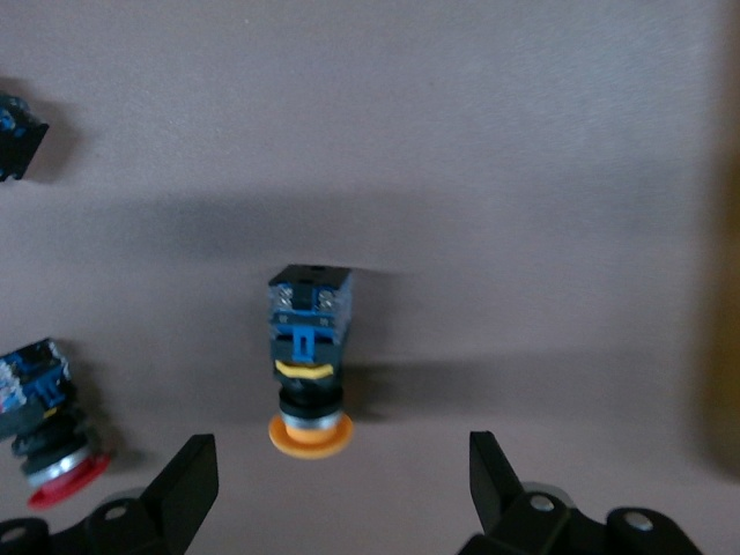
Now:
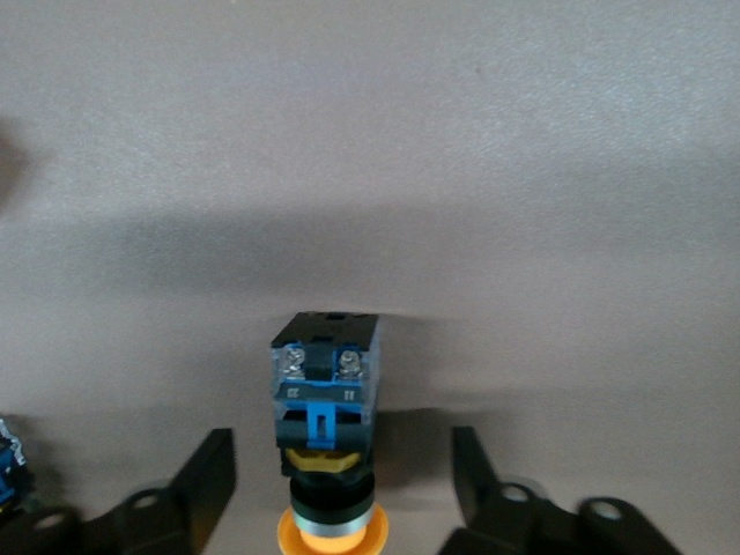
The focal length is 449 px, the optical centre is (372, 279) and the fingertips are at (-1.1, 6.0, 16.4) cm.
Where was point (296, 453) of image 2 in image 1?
[284, 364]
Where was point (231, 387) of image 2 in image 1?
[236, 322]
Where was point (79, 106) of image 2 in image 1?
[123, 97]
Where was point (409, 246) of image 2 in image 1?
[377, 217]
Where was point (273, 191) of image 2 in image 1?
[273, 169]
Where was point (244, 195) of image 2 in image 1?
[250, 172]
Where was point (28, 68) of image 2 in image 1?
[83, 64]
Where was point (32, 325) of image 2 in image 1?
[80, 269]
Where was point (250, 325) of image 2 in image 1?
[252, 273]
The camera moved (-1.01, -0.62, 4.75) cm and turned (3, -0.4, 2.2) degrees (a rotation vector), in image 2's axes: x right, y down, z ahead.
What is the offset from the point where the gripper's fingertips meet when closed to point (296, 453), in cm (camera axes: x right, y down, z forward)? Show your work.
Same point in image 1: (284, 364)
Lens distortion: small
With the camera's turn undone = (284, 364) rotated by (-3, 0.4, -2.2) degrees = (290, 392)
Parallax in y = 392 − 453 = -61 px
Pixels from centre = 392 − 279 = 113 px
Depth = (focal length × move down − pixels from centre × move ahead) ÷ parallax = (449 × (-0.62) − 113 × 4.75) ÷ (-61) = (-278.38 − 536.75) ÷ (-61) = -815.13 ÷ (-61) = 13.4 cm
Right of the camera = (x − centre x) × depth ÷ focal length = (296 − 372) × 13.4 ÷ 449 = -2.3 cm
Down from the camera = (y − centre y) × depth ÷ focal length = (453 − 279) × 13.4 ÷ 449 = 5.2 cm
From the fingertips = (right, down, depth) − fingertips = (-2.3, 5.2, 13.4) − (-1.1, 6.0, 16.4) = (-1.2, -0.8, -3.0) cm
Between the fingers? maybe
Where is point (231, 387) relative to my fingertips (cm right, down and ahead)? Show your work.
Same point in image 1: (236, 322)
Lens distortion: small
With the camera's turn undone = (236, 322) rotated by (-3, 0.4, -2.2) degrees = (241, 351)
Parallax in y = 351 − 387 = -36 px
Pixels from centre = 351 − 279 = 72 px
Depth = (focal length × move down − pixels from centre × move ahead) ÷ parallax = (449 × (-0.62) − 72 × 4.75) ÷ (-36) = (-278.38 − 342) ÷ (-36) = -620.38 ÷ (-36) = 17.2 cm
Right of the camera = (x − centre x) × depth ÷ focal length = (231 − 372) × 17.2 ÷ 449 = -5.4 cm
Down from the camera = (y − centre y) × depth ÷ focal length = (387 − 279) × 17.2 ÷ 449 = 4.1 cm
From the fingertips = (right, down, depth) − fingertips = (-5.4, 4.1, 17.2) − (-1.1, 6.0, 16.4) = (-4.3, -1.9, 0.8) cm
Between the fingers? maybe
